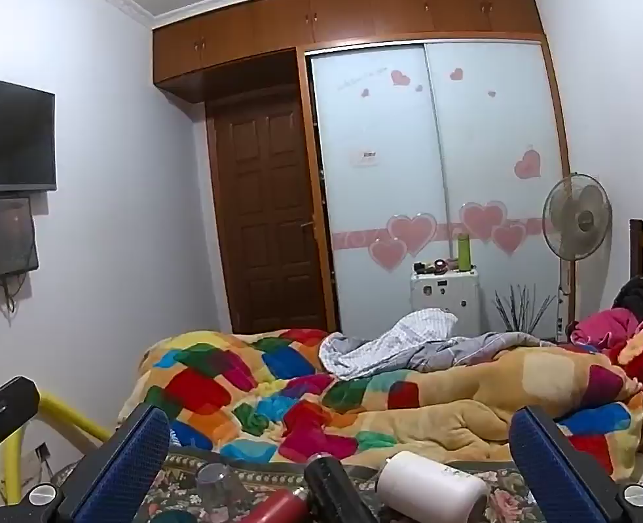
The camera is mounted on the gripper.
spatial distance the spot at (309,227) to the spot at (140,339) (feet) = 5
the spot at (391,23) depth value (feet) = 7
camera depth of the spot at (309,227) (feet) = 10
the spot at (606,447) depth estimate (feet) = 2
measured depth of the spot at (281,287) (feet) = 10
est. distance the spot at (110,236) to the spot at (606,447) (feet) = 7
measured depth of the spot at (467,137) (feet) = 7
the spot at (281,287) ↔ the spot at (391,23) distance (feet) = 7
